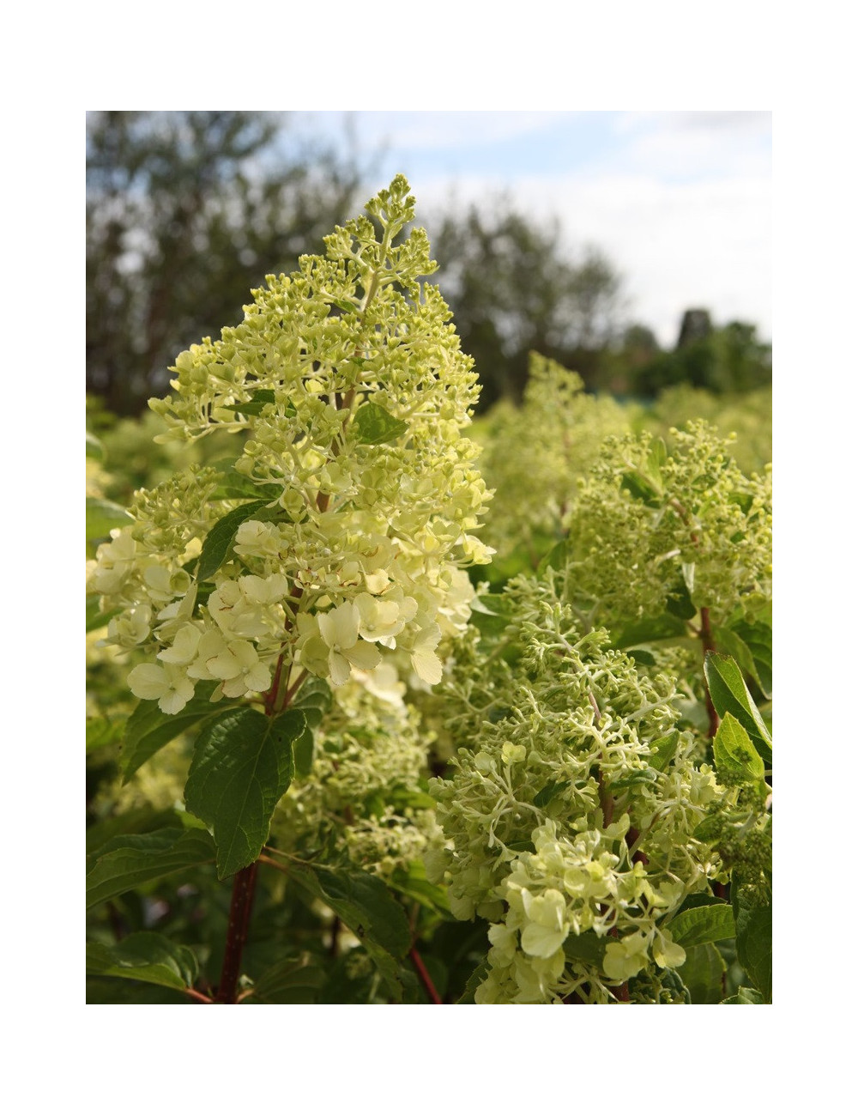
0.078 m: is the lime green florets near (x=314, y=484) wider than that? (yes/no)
yes
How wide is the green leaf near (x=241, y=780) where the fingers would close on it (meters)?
0.042 m
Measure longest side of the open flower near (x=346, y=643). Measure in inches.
1.2 in
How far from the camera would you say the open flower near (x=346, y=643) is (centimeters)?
61.4 cm
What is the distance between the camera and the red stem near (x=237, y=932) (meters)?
0.723 m
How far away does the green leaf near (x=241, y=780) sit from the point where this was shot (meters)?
0.647 m
